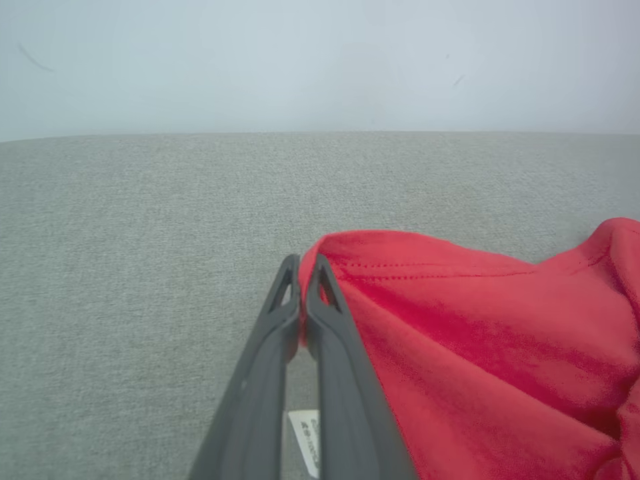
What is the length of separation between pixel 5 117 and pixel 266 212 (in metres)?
0.421

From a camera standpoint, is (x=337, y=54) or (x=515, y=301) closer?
(x=515, y=301)

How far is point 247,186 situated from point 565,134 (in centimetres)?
40.3

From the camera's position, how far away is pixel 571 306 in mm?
187

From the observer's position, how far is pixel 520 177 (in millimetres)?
306

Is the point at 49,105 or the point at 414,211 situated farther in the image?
the point at 49,105

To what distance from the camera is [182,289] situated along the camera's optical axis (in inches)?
7.13

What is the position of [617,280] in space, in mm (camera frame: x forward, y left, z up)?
(210, -186, -25)

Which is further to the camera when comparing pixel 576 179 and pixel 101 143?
pixel 576 179

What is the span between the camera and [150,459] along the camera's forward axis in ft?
0.431

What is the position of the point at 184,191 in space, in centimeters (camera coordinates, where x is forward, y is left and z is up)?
(23.4, 10.0, 3.6)

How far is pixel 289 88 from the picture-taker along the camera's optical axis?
17.06 inches

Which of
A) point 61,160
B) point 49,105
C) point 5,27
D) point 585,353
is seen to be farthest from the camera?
point 49,105

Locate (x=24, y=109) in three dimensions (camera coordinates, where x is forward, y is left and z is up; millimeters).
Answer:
(376, 377, 166)

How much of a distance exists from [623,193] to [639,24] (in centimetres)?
37.0

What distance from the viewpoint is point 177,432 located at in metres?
0.138

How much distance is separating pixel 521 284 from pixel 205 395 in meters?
0.175

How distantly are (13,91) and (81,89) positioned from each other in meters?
0.080

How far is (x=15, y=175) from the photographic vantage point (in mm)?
235

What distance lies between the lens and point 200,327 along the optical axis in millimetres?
168

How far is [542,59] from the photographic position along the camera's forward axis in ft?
1.578

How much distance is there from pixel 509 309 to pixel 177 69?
16.70 inches

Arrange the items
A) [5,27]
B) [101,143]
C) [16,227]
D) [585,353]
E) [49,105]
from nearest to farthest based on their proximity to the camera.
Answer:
[585,353]
[16,227]
[101,143]
[5,27]
[49,105]
